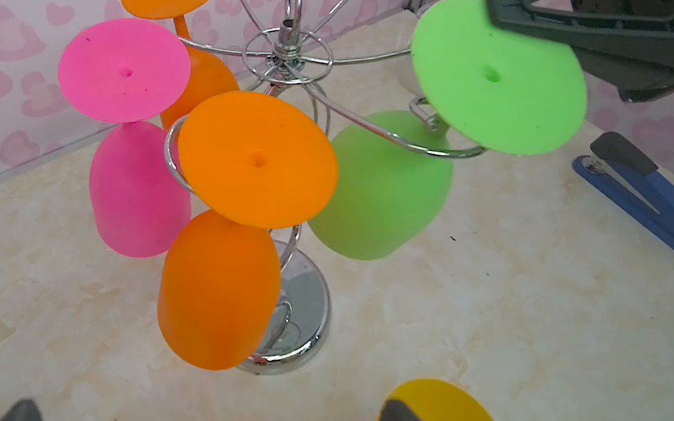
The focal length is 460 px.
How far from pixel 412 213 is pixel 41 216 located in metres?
0.503

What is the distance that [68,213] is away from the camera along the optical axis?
0.559 meters

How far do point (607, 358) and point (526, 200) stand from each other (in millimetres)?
190

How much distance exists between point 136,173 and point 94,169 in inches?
1.74

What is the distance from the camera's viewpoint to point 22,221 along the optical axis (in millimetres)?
538

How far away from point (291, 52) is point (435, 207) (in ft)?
0.405

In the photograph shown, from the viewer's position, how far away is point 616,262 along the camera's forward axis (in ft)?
2.144

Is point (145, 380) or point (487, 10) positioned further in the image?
point (145, 380)

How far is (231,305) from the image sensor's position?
0.879ft

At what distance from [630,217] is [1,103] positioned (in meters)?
0.826

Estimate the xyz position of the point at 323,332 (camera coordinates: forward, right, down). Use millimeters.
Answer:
(520, -21, 119)

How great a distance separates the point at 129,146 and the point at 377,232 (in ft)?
0.553

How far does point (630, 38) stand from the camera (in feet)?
0.745

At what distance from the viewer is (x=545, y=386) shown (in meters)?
0.548

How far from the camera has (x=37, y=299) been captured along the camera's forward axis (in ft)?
1.593

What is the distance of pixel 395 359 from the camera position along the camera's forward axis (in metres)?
0.533

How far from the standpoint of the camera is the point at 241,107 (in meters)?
0.225

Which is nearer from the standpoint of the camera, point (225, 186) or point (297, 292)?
point (225, 186)

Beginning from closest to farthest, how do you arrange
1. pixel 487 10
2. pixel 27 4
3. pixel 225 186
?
1. pixel 225 186
2. pixel 487 10
3. pixel 27 4

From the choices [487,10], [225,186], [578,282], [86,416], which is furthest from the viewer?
[578,282]

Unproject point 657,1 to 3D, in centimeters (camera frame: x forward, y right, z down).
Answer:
(23.1, 12.7, -8.3)

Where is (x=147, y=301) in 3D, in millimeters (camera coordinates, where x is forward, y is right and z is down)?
(514, -219, 100)
